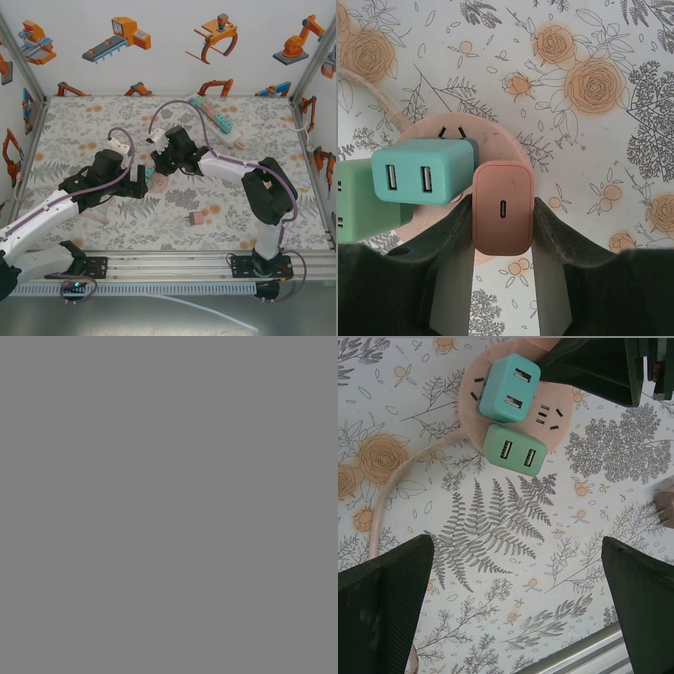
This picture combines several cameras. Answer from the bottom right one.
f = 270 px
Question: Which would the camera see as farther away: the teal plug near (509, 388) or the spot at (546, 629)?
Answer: The spot at (546, 629)

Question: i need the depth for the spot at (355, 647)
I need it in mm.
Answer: Roughly 80 mm

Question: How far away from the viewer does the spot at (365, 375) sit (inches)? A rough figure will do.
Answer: Roughly 9 in

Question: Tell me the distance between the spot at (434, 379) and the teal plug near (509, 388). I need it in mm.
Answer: Roughly 101 mm

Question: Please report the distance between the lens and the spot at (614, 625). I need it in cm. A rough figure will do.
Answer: Roughly 32 cm

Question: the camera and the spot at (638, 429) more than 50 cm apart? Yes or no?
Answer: No

